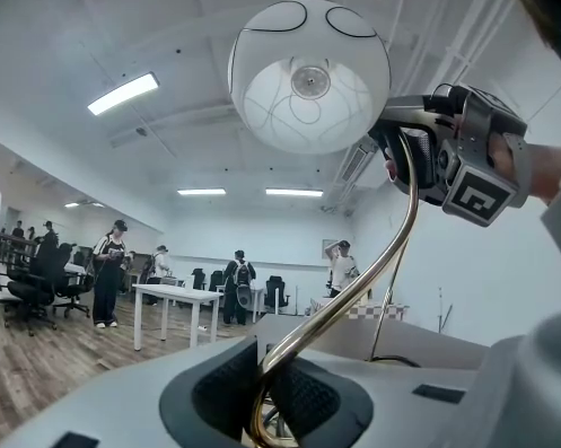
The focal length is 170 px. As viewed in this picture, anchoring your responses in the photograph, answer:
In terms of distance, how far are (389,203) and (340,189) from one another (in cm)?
129.7

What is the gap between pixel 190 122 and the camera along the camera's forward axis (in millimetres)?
2555

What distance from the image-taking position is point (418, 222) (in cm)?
225.9

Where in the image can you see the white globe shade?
(308, 73)

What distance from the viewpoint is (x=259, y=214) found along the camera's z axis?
4.829 metres

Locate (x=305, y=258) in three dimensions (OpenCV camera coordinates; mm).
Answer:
(683, 941, 4537)

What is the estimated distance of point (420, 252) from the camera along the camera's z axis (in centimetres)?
213.3

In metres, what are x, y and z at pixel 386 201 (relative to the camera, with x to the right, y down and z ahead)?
(2.132, -0.496, 3.207)

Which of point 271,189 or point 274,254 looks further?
point 274,254

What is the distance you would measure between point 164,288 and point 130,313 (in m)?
1.833

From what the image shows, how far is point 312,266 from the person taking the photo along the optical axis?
4490 millimetres

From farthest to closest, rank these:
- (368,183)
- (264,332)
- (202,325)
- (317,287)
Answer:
(317,287), (368,183), (202,325), (264,332)

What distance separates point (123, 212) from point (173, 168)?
5.127ft

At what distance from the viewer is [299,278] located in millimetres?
4404

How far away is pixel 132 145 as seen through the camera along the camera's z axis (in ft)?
8.859

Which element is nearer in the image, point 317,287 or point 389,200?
point 389,200

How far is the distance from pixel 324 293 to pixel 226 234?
10.469 ft

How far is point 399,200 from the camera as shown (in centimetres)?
280.1
